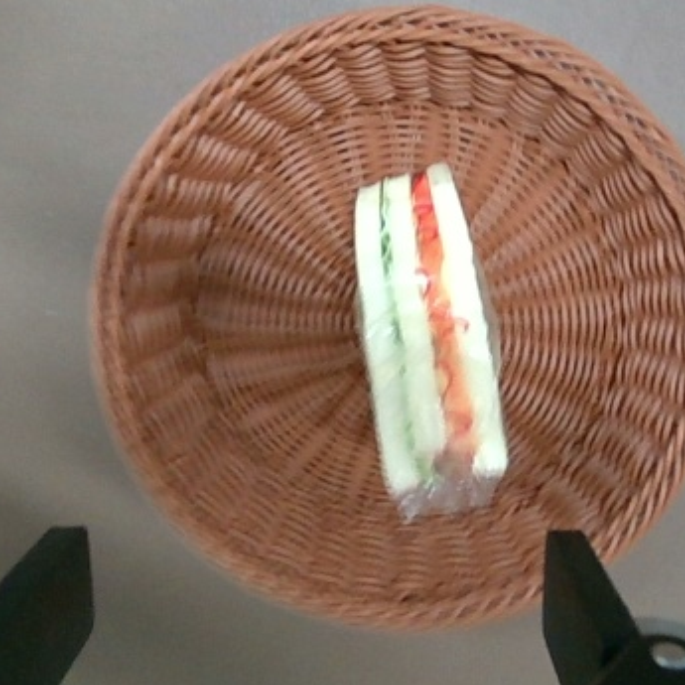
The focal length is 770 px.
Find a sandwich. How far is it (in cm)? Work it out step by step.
Position in the image: (425, 344)
Endpoints: (363, 349), (489, 331)
Span in pixels = sqrt((489 - 363)^2 + (349 - 331)^2) = 127 px
True span: about 5.1 cm
Depth = focal length * true span / span in pixels = 770 * 5.1 / 127 = 30.9 cm
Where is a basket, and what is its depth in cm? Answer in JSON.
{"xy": [197, 207], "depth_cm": 37.8}
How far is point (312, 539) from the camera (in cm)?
40.1
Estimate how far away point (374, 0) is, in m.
0.378
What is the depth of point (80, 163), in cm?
39.8
